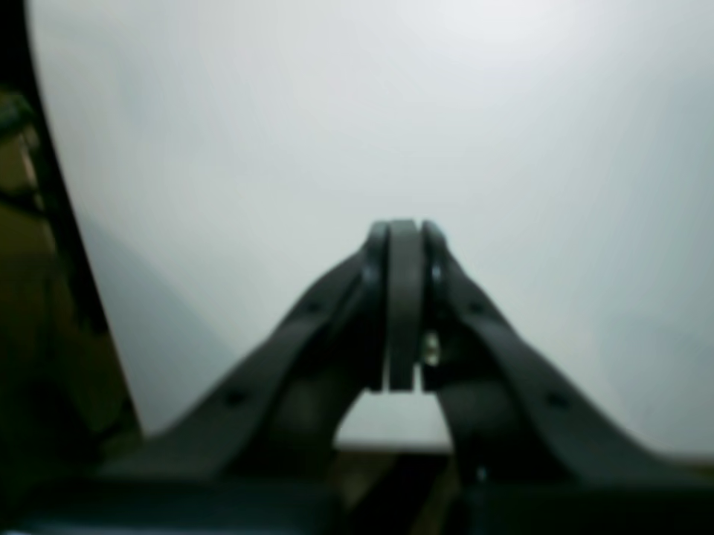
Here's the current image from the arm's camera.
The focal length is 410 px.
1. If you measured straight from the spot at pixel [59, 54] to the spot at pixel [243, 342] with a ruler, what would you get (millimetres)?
265
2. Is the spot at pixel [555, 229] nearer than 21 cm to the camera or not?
yes
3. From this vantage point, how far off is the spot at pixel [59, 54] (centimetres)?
32.7
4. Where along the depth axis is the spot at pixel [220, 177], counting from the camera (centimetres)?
26.0
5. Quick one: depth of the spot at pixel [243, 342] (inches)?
10.7
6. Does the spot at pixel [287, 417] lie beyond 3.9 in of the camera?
no
